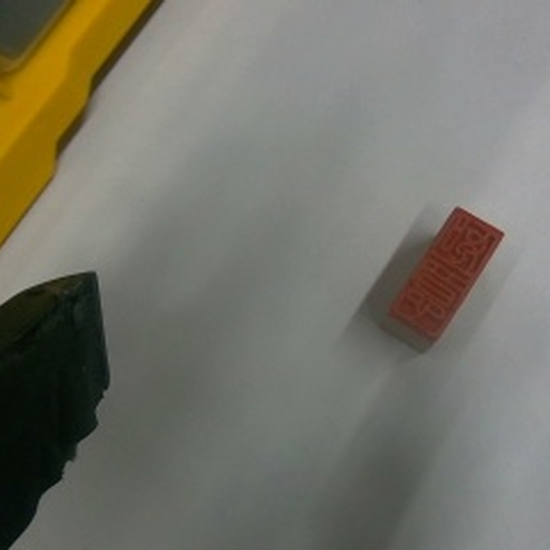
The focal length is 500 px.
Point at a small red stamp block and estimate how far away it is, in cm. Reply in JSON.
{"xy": [445, 273], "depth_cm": 12.7}
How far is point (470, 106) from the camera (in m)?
0.163
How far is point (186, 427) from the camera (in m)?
0.145
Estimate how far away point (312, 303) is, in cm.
15.1
